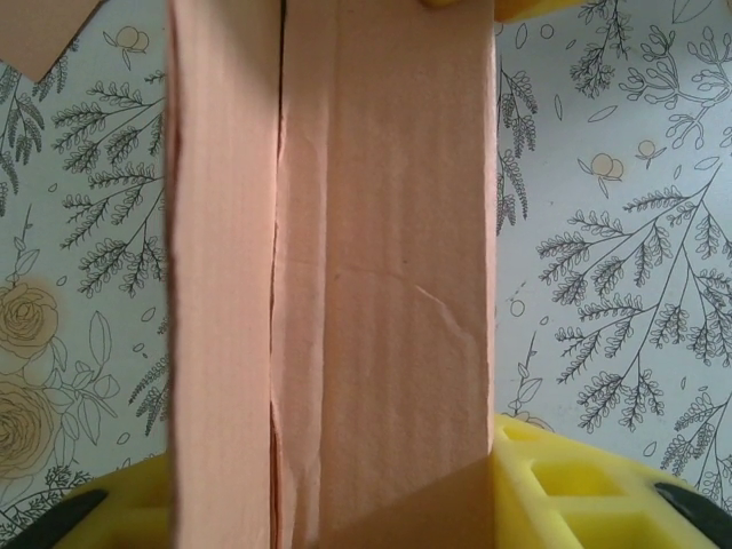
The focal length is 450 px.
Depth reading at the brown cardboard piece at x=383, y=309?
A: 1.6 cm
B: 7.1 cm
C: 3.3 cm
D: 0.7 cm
B: 7.1 cm
